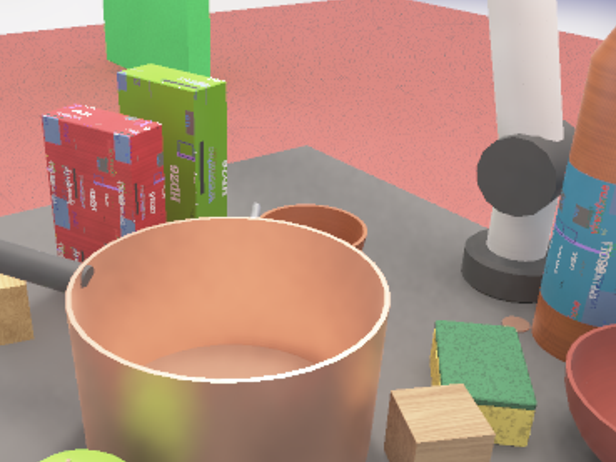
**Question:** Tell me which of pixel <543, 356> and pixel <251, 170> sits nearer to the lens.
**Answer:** pixel <543, 356>

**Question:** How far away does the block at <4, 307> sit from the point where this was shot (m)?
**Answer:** 0.578 metres

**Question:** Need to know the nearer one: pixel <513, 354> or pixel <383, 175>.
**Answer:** pixel <513, 354>

